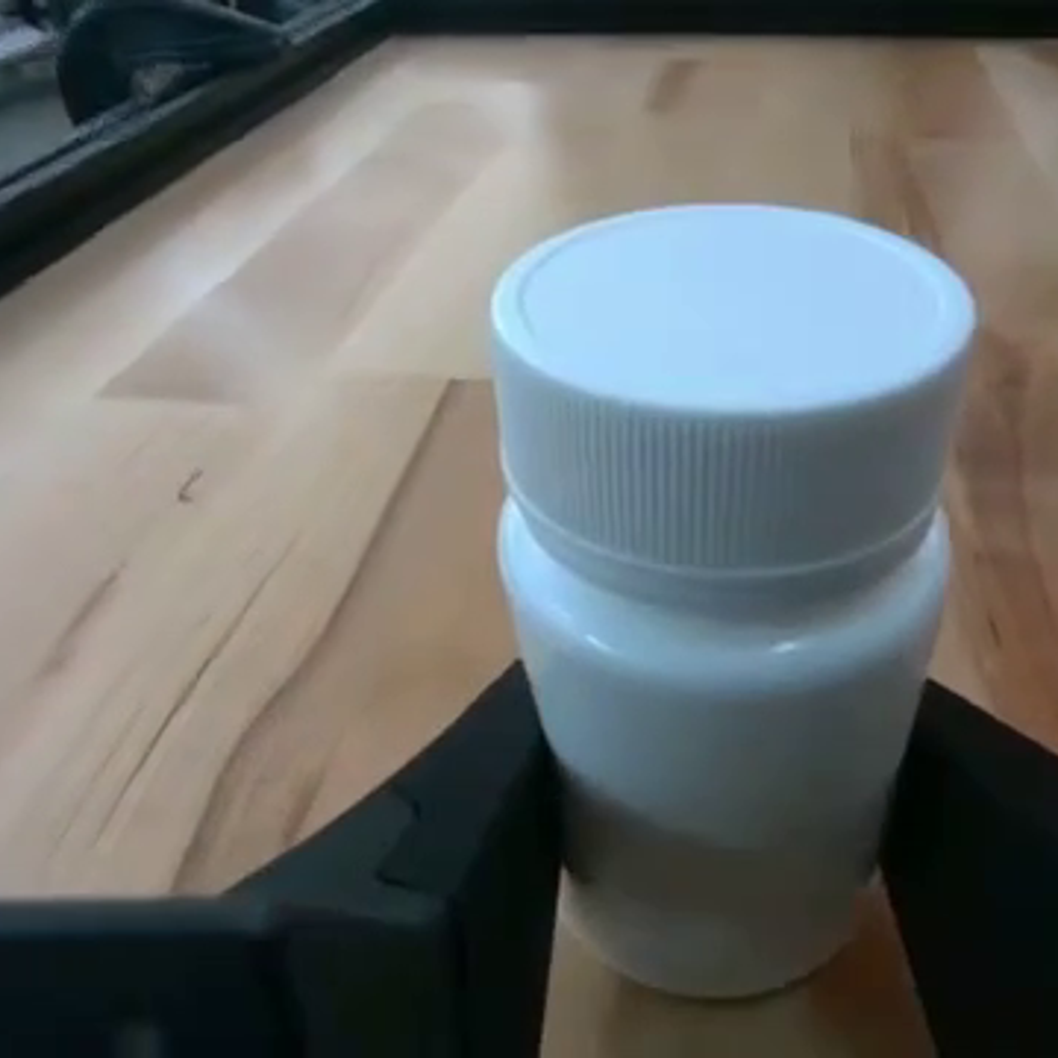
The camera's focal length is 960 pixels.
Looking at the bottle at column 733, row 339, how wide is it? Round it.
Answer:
To grasp the bottle at column 733, row 339, the gripper must open about 3 cm.
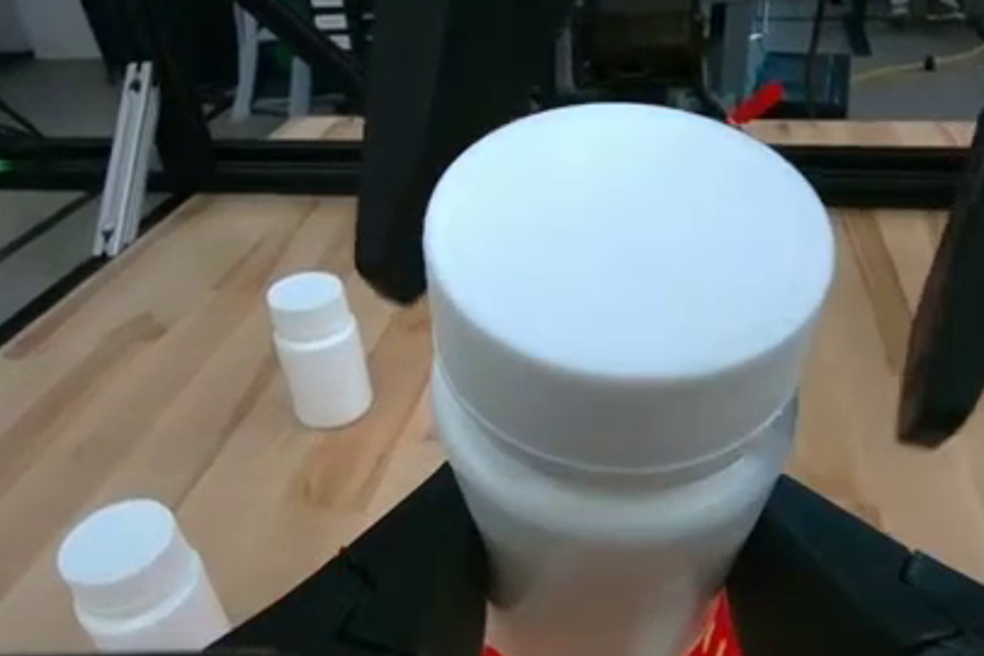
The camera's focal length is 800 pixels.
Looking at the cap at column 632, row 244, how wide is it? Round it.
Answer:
To grasp the cap at column 632, row 244, the gripper must open about 3 cm.
